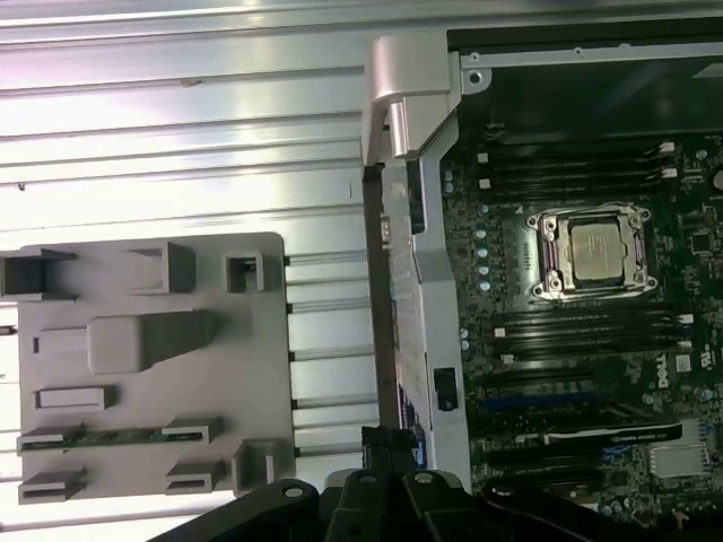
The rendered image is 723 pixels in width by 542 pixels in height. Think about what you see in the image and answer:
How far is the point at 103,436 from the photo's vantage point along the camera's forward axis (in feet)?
1.150

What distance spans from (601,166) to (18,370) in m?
0.507

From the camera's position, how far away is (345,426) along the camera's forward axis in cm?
37.0

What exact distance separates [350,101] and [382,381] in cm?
23.5

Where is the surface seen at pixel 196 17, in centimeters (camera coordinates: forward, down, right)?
(38.1, -22.4, -14.1)

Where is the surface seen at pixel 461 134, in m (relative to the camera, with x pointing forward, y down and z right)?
(0.330, -0.105, 0.075)

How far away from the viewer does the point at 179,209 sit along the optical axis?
37.4 centimetres

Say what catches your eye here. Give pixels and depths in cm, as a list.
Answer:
- CPU socket (595, 252): 35.3 cm
- grey holder tray (148, 340): 23.8 cm

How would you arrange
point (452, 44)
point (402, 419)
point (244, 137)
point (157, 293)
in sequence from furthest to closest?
point (244, 137)
point (402, 419)
point (157, 293)
point (452, 44)

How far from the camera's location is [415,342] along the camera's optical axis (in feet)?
0.766

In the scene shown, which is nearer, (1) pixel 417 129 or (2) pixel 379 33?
(1) pixel 417 129

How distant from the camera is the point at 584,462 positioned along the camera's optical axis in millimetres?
352

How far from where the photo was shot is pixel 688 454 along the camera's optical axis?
1.146 feet

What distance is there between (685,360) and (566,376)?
0.099 meters

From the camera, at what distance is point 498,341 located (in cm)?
35.2

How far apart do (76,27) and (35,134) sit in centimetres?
9.9

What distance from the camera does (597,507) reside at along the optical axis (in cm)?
35.0

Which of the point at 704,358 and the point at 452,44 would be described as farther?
the point at 704,358
